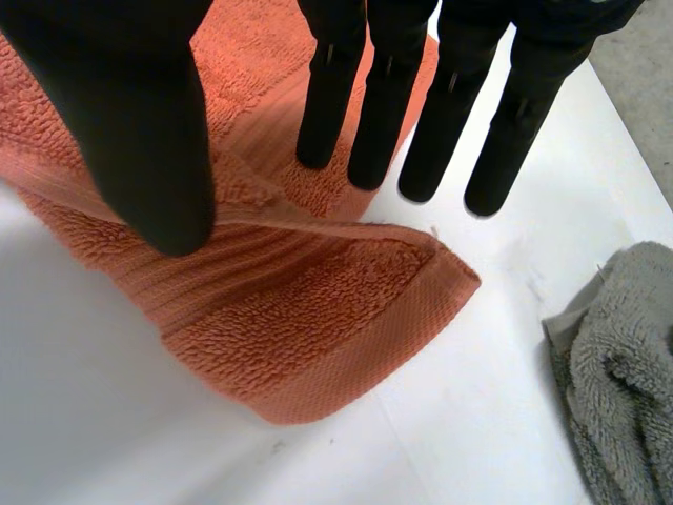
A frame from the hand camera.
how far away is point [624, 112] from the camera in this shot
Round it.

approximately 57 cm

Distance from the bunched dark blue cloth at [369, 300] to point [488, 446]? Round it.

not in this picture

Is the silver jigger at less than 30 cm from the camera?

can't see any silver jigger

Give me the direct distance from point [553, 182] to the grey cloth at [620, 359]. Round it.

approximately 19 cm

